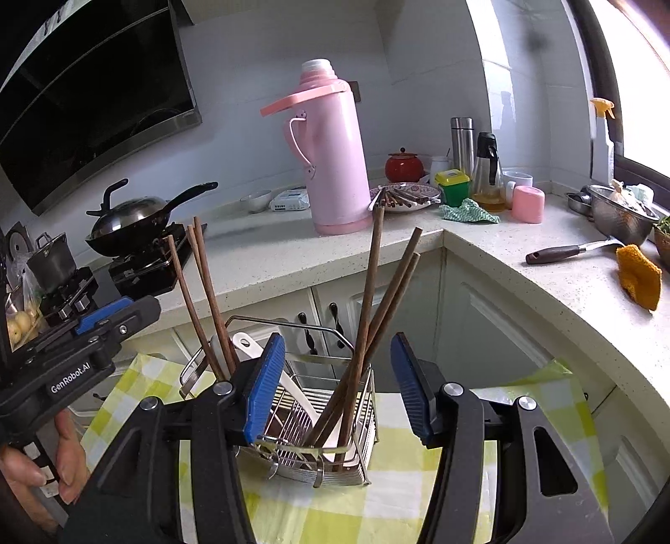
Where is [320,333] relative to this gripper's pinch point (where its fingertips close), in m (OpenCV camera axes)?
(-0.035, 0.087, 0.416)

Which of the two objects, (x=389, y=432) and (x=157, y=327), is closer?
(x=389, y=432)

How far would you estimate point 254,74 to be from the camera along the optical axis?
686mm

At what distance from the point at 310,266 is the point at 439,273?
299 millimetres

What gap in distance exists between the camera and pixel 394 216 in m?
0.57

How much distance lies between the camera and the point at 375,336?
17.4cm

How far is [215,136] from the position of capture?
2.495ft

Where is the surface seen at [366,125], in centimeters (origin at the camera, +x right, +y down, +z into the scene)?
(11.6, -59.6, 89.2)

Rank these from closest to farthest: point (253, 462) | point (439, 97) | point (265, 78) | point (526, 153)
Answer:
1. point (253, 462)
2. point (526, 153)
3. point (439, 97)
4. point (265, 78)

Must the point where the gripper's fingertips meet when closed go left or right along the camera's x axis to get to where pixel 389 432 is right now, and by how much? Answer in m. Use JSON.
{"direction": "right", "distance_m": 0.061}

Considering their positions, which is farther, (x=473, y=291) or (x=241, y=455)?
(x=473, y=291)

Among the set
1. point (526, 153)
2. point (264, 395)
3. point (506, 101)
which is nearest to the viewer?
point (264, 395)

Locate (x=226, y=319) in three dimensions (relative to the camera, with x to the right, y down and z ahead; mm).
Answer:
(-210, 81, 455)

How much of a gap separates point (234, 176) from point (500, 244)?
0.87m

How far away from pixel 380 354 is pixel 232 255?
425 mm

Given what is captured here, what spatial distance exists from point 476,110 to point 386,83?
497 millimetres

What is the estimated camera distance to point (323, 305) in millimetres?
516

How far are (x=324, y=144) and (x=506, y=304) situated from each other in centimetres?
43.9

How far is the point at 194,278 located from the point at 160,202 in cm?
31.6

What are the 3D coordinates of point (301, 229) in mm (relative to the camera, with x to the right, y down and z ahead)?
(-84, -111, 599)

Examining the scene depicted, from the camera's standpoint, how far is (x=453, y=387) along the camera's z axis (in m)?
0.07

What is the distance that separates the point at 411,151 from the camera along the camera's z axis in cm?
88.0

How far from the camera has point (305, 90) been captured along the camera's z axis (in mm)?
391

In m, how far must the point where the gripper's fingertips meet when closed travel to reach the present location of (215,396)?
0.07

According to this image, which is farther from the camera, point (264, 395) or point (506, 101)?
point (506, 101)

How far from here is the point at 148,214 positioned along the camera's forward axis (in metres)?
0.52

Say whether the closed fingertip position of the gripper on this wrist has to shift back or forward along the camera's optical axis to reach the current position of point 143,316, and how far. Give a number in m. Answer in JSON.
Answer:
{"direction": "forward", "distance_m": 0.022}
